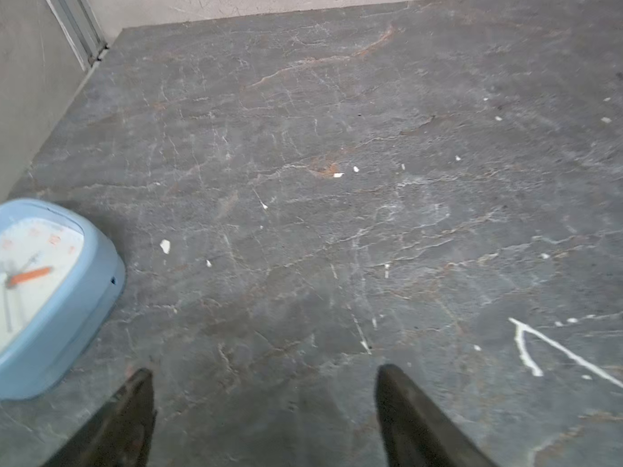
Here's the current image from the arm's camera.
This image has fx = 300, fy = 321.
Tool tip moves 9 centimeters along its heading. Still short of the blue alarm clock at (0, 293) afterwards? nope
Could you tell me how far to the left or right the blue alarm clock at (0, 293) is from the fingers? 14.3 centimeters to the left
